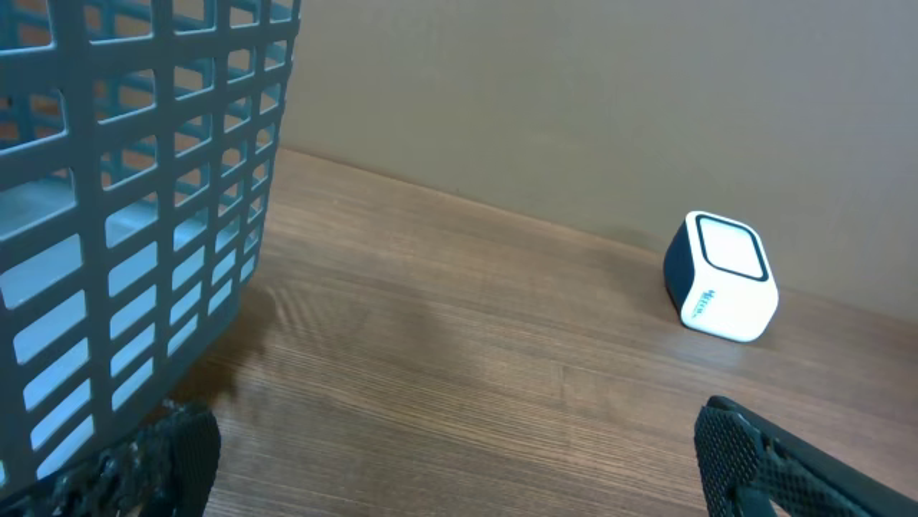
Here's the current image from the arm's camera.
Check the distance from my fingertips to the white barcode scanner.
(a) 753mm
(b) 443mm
b
